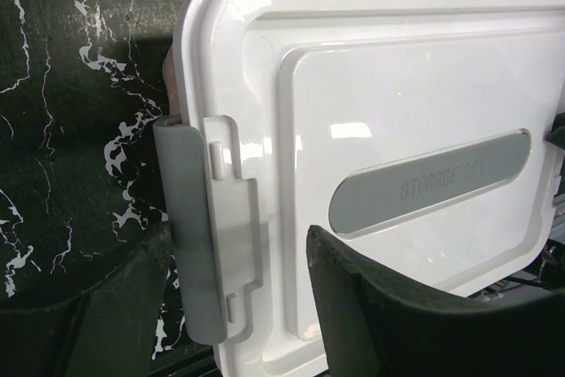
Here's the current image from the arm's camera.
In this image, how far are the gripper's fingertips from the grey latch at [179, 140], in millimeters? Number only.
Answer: 46
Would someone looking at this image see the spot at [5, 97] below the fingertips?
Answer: no
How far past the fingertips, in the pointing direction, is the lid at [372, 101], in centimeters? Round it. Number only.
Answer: 5
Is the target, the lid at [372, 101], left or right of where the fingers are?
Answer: right
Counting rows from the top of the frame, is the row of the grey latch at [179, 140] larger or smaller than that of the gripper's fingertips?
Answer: smaller
